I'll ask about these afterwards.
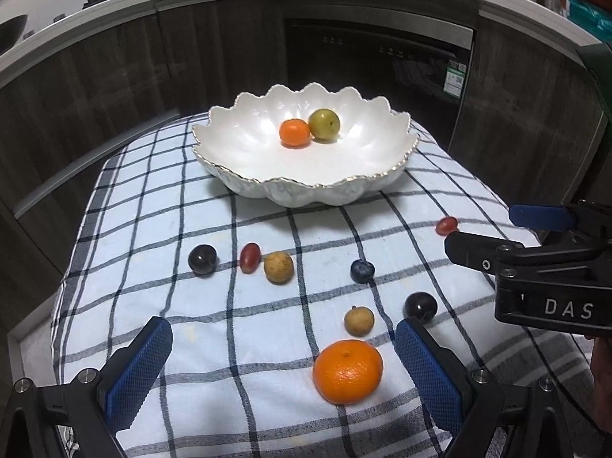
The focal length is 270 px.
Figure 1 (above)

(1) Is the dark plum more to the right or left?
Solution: Right.
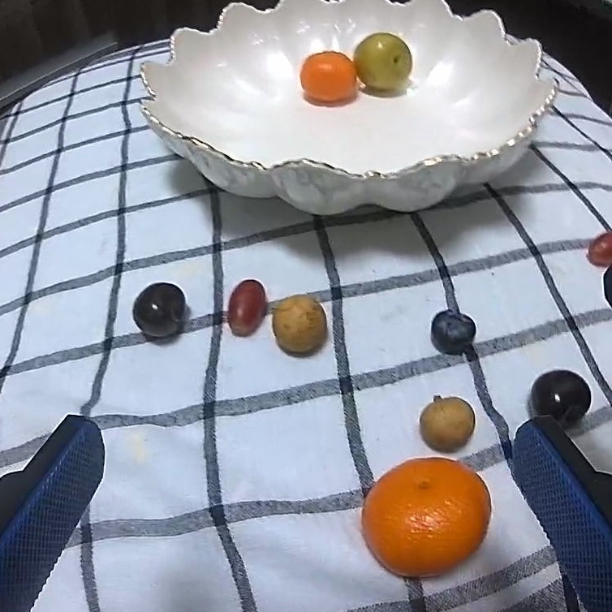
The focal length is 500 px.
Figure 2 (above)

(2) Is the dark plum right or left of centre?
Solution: Right.
